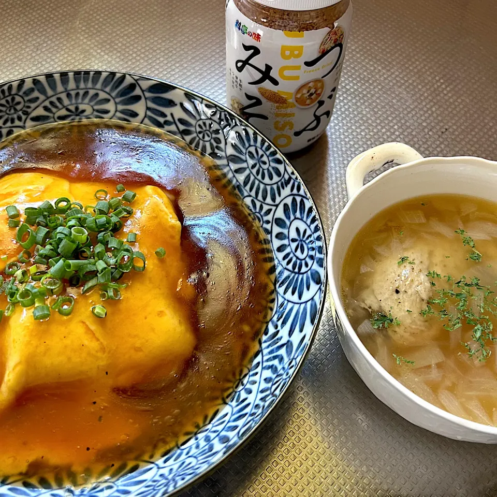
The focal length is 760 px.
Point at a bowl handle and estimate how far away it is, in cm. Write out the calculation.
Location: (376, 162)
Edge pixels: (345, 179), (410, 147)
Size in the image = sqrt((410 - 345)^2 + (179 - 147)^2) = 72 px
True size: about 3.6 cm
Depth = focal length * true size / size in the image = 760 * 3.6 / 72 = 38.0 cm
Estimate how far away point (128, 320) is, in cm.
36.8
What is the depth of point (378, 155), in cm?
37.8
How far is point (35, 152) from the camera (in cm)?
43.3
